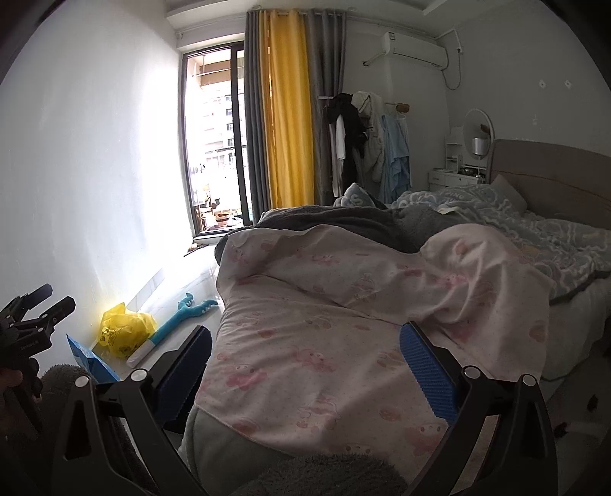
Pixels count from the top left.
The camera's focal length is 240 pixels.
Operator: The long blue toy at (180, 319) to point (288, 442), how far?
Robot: 45.4 inches
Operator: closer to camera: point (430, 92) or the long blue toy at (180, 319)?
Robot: the long blue toy at (180, 319)
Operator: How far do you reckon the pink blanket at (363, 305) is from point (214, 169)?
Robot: 110.5 inches
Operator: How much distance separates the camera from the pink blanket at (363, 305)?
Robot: 17.7 inches
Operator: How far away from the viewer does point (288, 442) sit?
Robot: 7.9 inches
